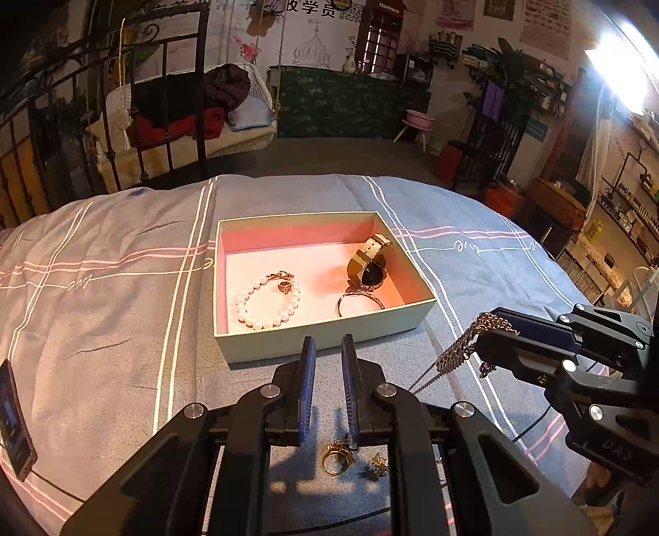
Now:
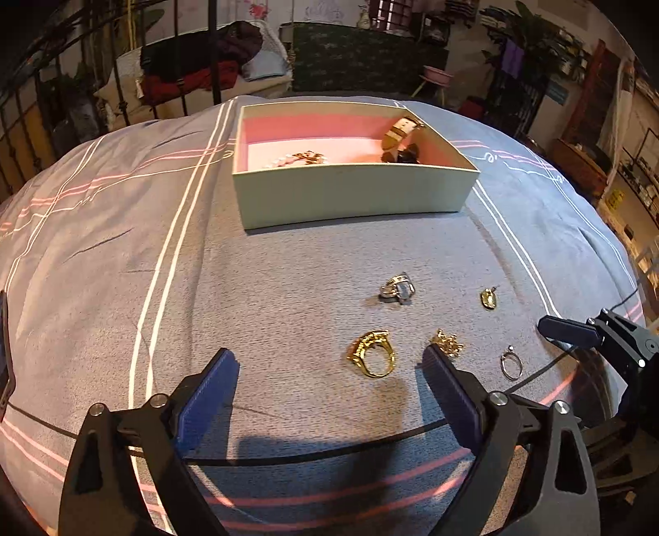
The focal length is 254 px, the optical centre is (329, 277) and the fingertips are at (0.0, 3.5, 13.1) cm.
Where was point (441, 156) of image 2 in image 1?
[404, 278]
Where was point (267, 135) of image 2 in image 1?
[245, 245]
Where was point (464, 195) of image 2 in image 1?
[421, 318]
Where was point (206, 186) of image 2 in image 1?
[191, 298]
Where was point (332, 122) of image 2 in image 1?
[306, 232]
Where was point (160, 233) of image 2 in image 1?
[155, 349]
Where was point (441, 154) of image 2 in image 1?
[404, 276]
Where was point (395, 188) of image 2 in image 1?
[354, 330]
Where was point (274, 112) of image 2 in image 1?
[250, 225]
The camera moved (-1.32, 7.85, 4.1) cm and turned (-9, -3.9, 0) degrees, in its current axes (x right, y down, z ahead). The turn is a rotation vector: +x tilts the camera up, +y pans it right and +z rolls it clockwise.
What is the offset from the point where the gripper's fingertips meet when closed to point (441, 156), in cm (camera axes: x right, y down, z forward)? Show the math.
Same point in image 1: (404, 278)
Lens distortion: too large to triangulate
Depth by eye ≈ 22.2 cm
Right of the camera ≈ 11.6 cm
Down from the camera ≈ -12.5 cm
Offset = (right, down, depth) - fingertips = (11.6, -12.5, 22.2) - (0.0, 3.5, 13.1) = (11.6, -16.0, 9.1) cm
Would closing now pinch that exact spot? no
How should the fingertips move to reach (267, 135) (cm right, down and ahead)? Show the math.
Same point in image 1: (245, 245)
Lens distortion: too large to triangulate
Depth by eye ≈ 25.3 cm
Right of the camera ≈ -7.1 cm
Down from the camera ≈ -16.4 cm
Offset = (right, down, depth) - fingertips = (-7.1, -16.4, 25.3) - (0.0, 3.5, 13.1) = (-7.1, -19.9, 12.2) cm
Would closing now pinch that exact spot? no
